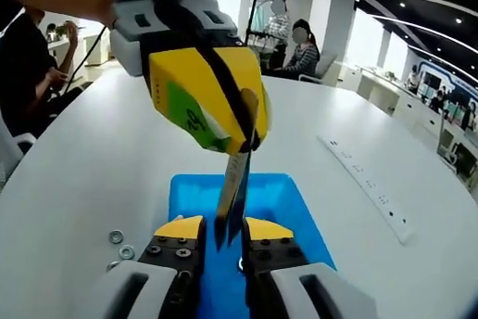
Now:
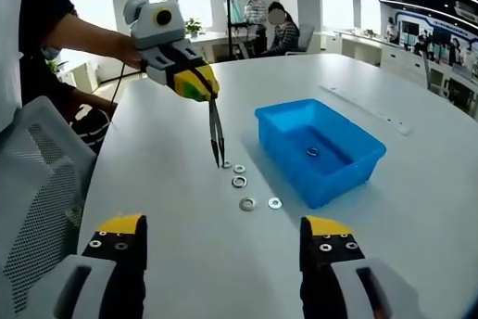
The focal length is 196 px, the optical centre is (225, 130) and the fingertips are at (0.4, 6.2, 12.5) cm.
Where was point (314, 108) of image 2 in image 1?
[282, 188]
